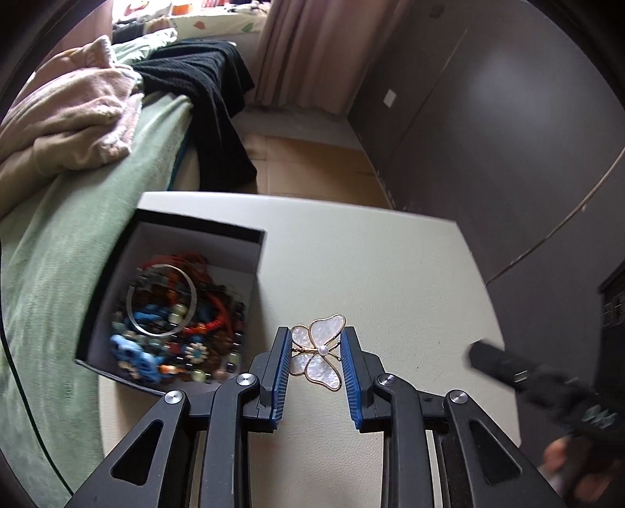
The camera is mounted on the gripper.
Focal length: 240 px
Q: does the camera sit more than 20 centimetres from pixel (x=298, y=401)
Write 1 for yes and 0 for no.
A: 0
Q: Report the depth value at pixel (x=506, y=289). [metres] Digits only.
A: 0.488
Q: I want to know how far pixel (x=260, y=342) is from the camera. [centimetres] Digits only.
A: 16.9
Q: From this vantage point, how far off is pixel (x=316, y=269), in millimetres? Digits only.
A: 214
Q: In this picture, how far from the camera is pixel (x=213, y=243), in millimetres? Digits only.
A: 157
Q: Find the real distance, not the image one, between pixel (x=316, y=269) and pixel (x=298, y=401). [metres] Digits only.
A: 0.114
